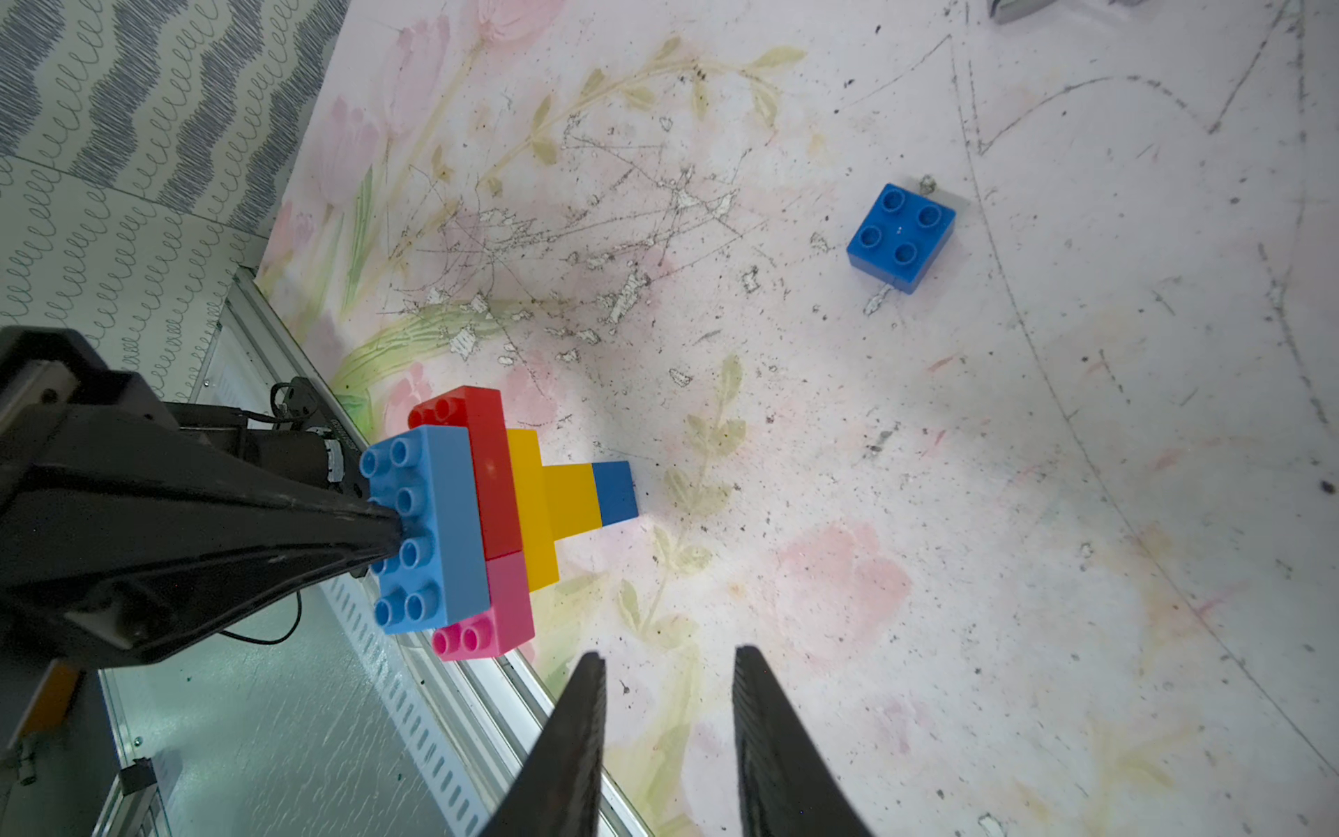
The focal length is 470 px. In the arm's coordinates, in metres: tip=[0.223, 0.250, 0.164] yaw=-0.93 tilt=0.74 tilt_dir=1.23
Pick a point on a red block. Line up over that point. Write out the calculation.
Red block: at (500, 500)
Spot straight below the gripper: (804, 561)
Error right in the image ≈ -0.099 m
Error up in the image ≈ 0.028 m
Image right, in the arm's axes = (cos(yaw), sin(yaw)) = (cos(-0.93), sin(-0.93)) = (0.598, -0.802)
Image up, in the arm's axes = (-sin(yaw), cos(yaw)) = (0.802, 0.598)
Move = error right × image right + error up × image up = -0.099 × (0.598, -0.802) + 0.028 × (0.802, 0.598) = (-0.037, 0.096) m
Goal = tip + move = (0.223, 0.250) + (-0.037, 0.096) = (0.186, 0.346) m
Distance to move = √((-0.037)² + 0.096²) = 0.103 m
Lined up to begin with (within 0.02 m)? 0.103 ≥ 0.02, so no
